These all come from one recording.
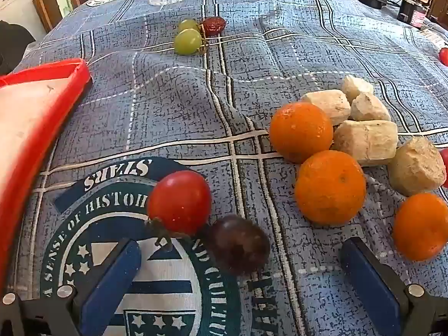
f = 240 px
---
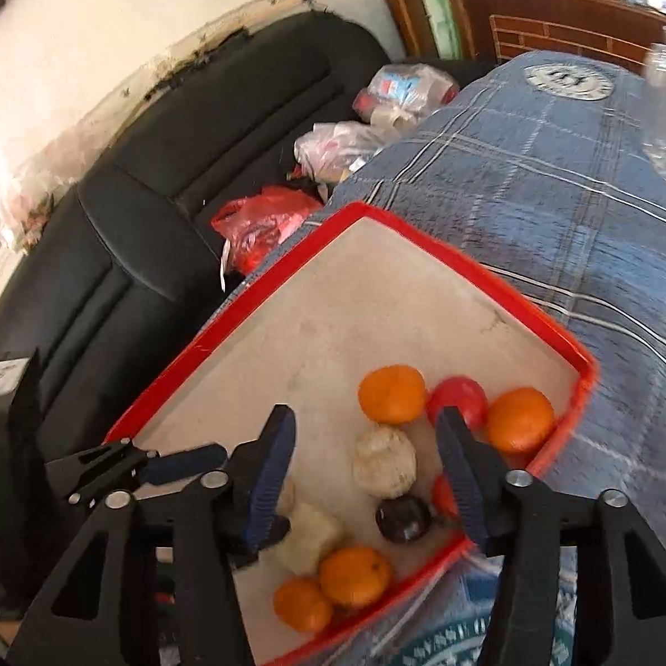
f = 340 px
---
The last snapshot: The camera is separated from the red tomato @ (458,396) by 15.7 centimeters.
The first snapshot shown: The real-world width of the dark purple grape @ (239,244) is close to 2.4 centimeters.
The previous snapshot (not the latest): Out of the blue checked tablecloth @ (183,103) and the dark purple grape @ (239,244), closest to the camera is the dark purple grape.
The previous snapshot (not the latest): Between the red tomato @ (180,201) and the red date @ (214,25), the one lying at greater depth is the red date.
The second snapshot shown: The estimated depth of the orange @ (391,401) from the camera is 16.6 centimeters.
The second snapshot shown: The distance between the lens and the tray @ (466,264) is 19.2 centimeters.
